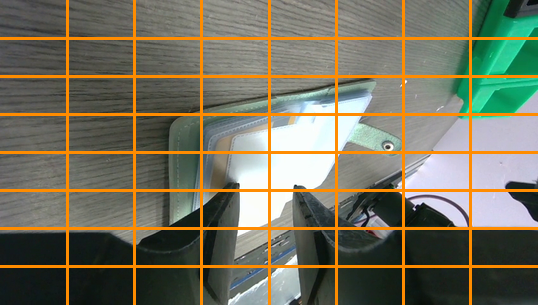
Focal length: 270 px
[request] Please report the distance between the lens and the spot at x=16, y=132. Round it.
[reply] Around 0.08 m
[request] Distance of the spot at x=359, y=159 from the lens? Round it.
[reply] Around 0.32 m
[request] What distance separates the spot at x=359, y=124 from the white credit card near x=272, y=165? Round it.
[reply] Around 0.10 m
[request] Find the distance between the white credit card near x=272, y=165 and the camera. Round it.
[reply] Around 0.17 m
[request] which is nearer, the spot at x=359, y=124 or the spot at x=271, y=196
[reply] The spot at x=271, y=196
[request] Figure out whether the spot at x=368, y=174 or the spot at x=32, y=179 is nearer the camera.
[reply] The spot at x=32, y=179
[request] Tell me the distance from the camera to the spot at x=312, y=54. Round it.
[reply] Around 0.14 m
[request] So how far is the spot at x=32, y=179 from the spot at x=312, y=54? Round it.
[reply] Around 0.13 m
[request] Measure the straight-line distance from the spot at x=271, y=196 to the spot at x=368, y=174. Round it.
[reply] Around 0.26 m
